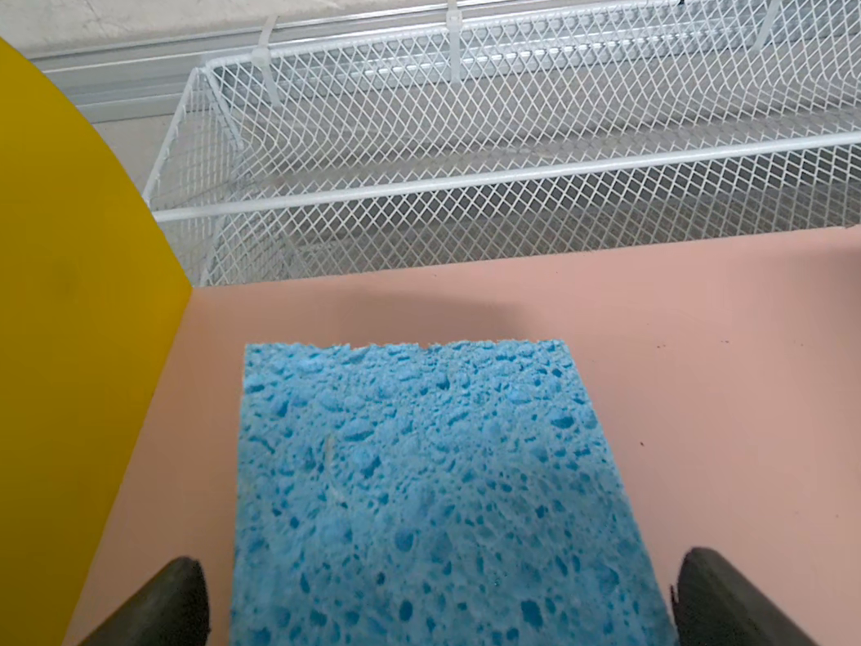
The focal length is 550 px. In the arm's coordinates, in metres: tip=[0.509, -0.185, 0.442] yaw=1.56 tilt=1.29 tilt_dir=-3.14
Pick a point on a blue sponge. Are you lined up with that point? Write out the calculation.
Blue sponge: at (452, 453)
Spot straight below the gripper: (443, 591)
Gap right in the image ~ 0.003 m
Gap up in the image ~ 0.019 m
Image right, in the arm's axes = (cos(yaw), sin(yaw)) = (cos(1.56), sin(1.56)) = (0.011, 1.000)
Image up, in the arm's axes = (-sin(yaw), cos(yaw)) = (-1.000, 0.011)
Move = gap right * image right + gap up * image up = 0.003 * (0.011, 1.000) + 0.019 * (-1.000, 0.011) = (-0.019, 0.003) m
Target = tip + move = (0.509, -0.185) + (-0.019, 0.003) = (0.490, -0.182) m
Distance to move = sqrt((-0.019)**2 + 0.003**2) = 0.019 m
Lined up (within 0.02 m)? 0.019 < 0.02, so yes
